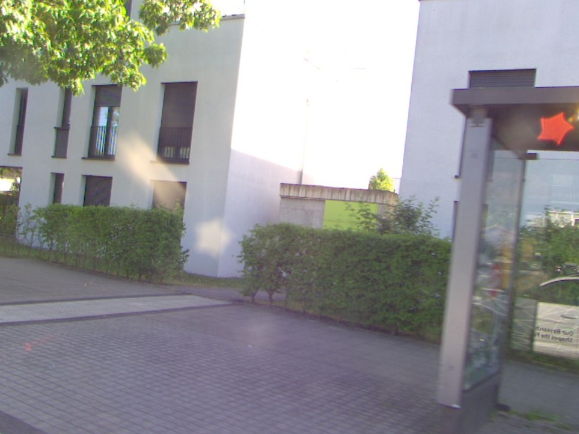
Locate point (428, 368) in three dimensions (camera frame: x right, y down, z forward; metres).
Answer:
(1.54, 1.62, 6.54)

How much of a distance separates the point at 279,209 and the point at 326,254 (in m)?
8.25

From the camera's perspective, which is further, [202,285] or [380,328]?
[202,285]

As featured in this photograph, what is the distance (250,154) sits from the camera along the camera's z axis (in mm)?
17363

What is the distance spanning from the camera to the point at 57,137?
2020 cm

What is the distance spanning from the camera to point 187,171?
1725 centimetres

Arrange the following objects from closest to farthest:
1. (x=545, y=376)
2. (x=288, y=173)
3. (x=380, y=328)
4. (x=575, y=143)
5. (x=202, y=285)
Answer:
(x=575, y=143) < (x=545, y=376) < (x=380, y=328) < (x=202, y=285) < (x=288, y=173)

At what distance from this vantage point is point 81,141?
64.0 ft

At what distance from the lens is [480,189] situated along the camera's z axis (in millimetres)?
3900

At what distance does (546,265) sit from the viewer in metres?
7.53

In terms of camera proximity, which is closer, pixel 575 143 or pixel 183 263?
pixel 575 143

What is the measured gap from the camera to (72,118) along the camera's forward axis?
1981 centimetres

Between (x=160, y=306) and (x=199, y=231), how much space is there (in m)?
8.39

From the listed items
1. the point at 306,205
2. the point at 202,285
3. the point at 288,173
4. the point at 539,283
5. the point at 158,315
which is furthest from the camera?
the point at 288,173

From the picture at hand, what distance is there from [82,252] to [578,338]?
31.4 feet

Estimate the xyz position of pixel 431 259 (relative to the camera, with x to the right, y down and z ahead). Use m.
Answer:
(1.99, 0.58, 8.31)

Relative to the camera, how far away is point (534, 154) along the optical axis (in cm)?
503

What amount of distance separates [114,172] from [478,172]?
16.3 metres

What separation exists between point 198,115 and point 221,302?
8.65 metres

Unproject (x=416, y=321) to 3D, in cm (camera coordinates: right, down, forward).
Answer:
(179, 142, 837)

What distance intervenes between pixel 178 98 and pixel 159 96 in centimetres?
64

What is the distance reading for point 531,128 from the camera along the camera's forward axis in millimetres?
4387
